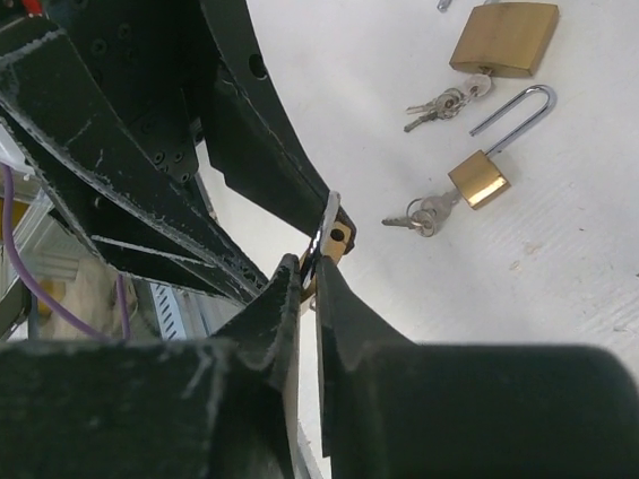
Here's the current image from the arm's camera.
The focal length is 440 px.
Question: Tell me if the brass padlock at (506, 37) is wider than 1 inch. True or false?
Answer: True

Question: camera to the brass padlock at (506, 37) distance pls
Measure in inches. Use a full sentence.
Answer: From where the picture was taken, the brass padlock at (506, 37) is about 11.0 inches away.

